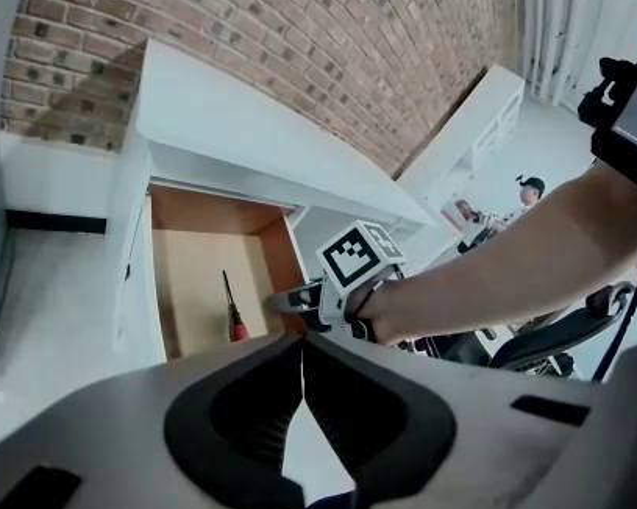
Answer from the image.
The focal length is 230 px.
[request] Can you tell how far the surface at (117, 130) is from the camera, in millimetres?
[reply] 534
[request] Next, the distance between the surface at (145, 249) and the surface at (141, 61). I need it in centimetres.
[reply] 61.8
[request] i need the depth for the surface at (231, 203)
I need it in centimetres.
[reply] 39.1
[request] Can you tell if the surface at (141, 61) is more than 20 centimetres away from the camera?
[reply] Yep
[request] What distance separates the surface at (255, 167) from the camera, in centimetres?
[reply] 26.0
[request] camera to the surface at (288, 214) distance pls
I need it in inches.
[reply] 20.0
